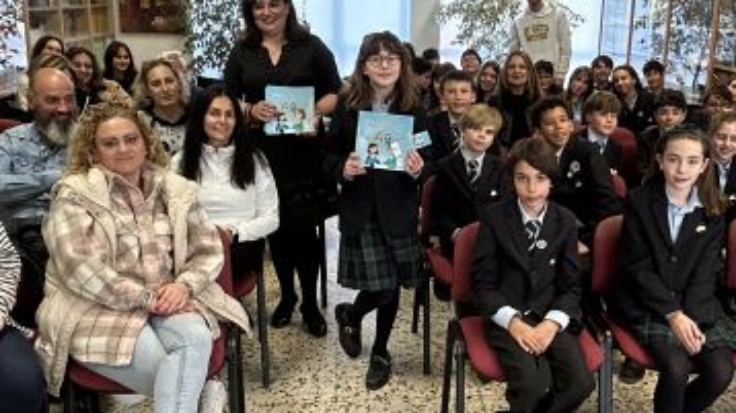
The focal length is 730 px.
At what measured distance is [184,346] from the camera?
2400 millimetres

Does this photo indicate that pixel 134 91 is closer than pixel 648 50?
Yes

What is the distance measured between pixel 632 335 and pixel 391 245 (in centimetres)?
113

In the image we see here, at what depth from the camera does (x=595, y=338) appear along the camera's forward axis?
2582mm

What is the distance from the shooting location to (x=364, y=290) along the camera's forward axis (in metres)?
3.31

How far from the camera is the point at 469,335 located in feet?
8.56

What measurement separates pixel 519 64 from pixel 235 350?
3.13 m

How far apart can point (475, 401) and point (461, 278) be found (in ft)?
2.25

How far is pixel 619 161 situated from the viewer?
169 inches

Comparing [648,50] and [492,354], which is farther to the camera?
[648,50]

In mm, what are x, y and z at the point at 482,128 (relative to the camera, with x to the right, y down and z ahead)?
(511, -347, 3217)

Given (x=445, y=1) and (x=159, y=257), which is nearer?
(x=159, y=257)

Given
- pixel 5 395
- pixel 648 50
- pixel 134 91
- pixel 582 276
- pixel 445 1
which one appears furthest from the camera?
pixel 445 1

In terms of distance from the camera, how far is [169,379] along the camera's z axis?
2.34 m

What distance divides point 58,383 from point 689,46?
6695 mm

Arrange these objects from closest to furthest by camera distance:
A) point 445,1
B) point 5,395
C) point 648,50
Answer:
point 5,395 → point 648,50 → point 445,1

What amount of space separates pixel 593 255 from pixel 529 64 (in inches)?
97.8

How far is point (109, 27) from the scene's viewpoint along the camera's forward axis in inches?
373

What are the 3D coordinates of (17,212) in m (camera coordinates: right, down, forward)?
(-1.40, 0.02, 3.15)

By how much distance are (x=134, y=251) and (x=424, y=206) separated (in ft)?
4.63

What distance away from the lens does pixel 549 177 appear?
263 centimetres

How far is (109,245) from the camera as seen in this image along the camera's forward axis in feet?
8.18

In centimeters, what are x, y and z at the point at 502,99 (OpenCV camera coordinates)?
(94, -74, 503)
